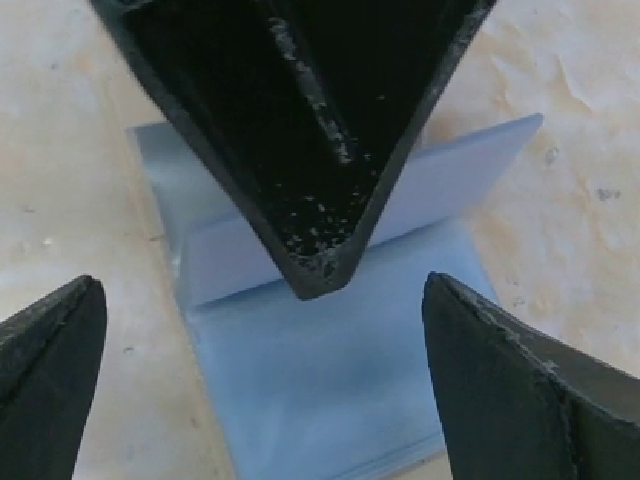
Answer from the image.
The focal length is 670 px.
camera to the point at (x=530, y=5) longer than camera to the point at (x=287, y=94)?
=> Yes.
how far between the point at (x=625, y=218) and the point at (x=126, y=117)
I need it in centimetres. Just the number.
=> 18.2
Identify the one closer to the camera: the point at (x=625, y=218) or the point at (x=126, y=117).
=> point at (x=126, y=117)
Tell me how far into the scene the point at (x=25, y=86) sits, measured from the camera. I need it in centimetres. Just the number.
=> 20.3
